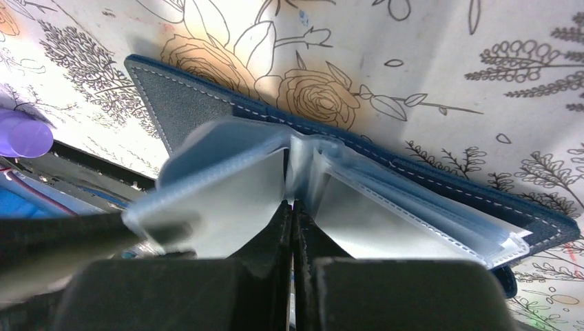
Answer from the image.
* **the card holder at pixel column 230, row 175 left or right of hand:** left
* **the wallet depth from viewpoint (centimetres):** 9.4
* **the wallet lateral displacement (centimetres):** 3.3 to the right
